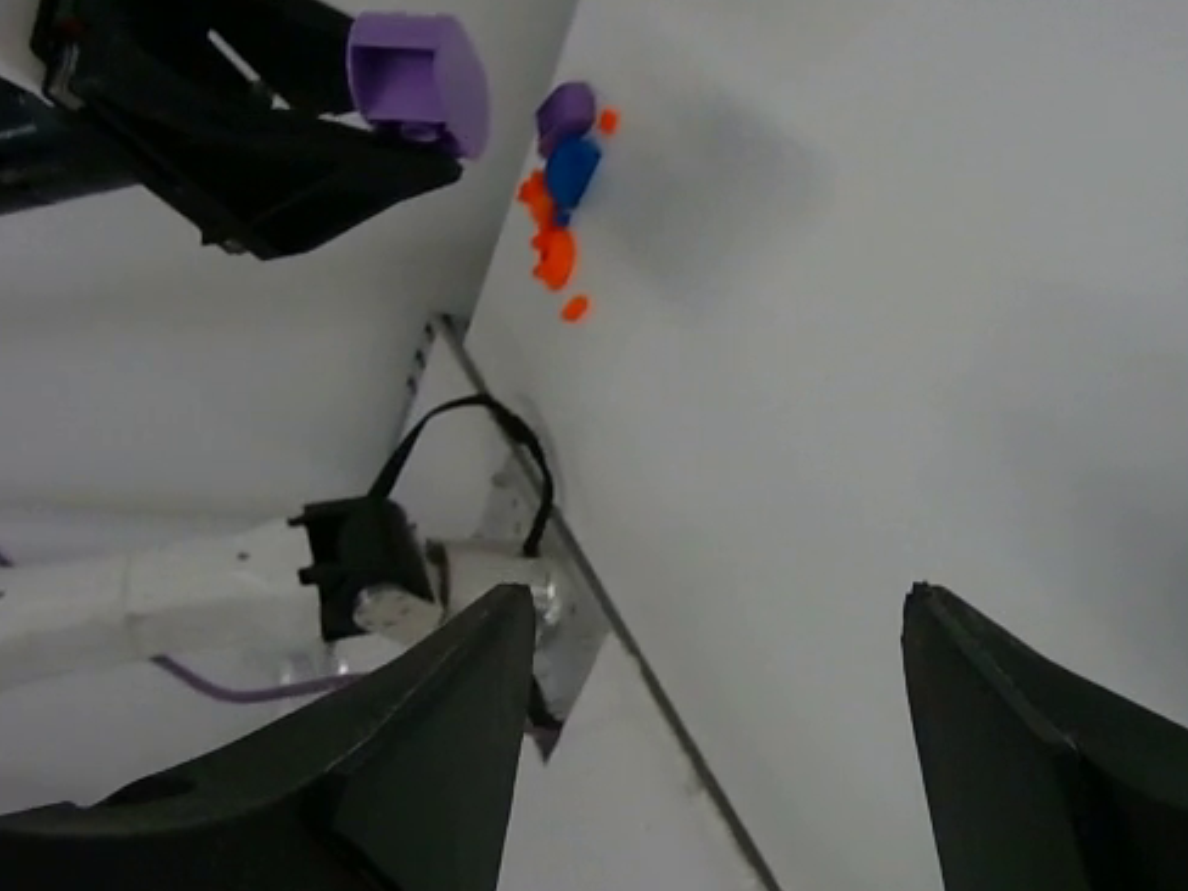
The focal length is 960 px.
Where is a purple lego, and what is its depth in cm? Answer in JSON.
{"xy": [417, 74], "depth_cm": 32.7}
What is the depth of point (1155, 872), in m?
0.06
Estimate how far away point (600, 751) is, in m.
0.61
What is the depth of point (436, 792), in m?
0.10
